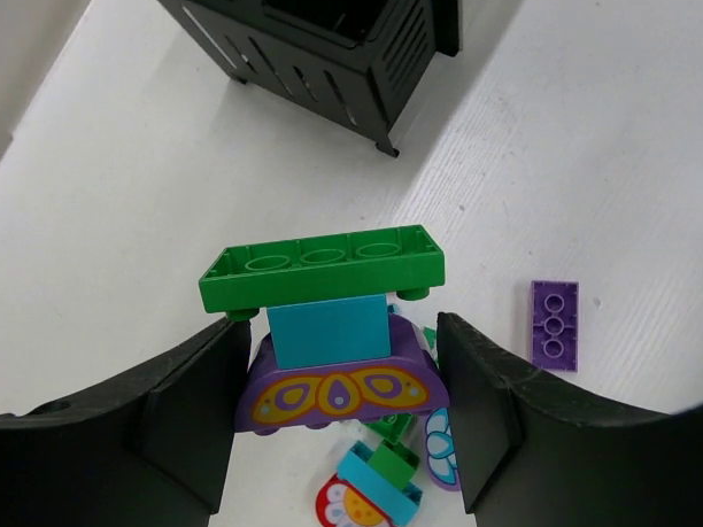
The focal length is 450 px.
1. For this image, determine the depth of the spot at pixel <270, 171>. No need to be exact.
41 cm.
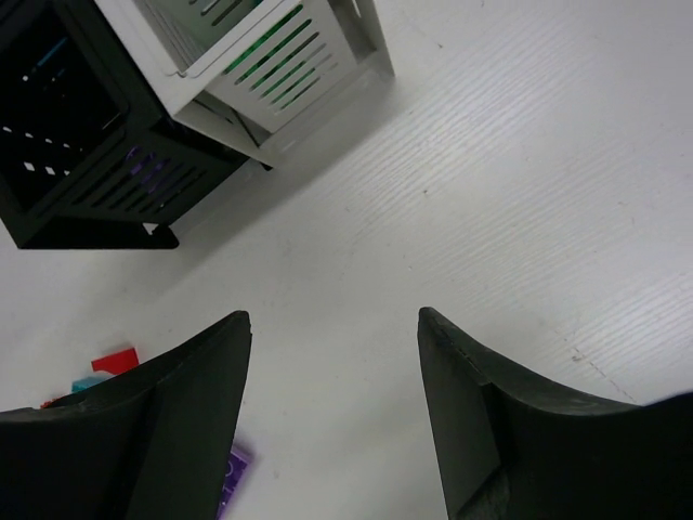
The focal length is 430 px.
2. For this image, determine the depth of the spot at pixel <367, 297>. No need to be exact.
31 cm.
